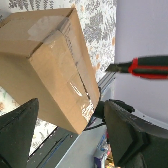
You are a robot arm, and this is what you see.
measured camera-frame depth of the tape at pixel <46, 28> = 0.16 m
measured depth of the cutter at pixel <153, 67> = 0.18 m
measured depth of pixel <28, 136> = 0.11 m
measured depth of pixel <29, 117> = 0.11 m
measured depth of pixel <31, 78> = 0.16 m
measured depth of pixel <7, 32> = 0.18 m
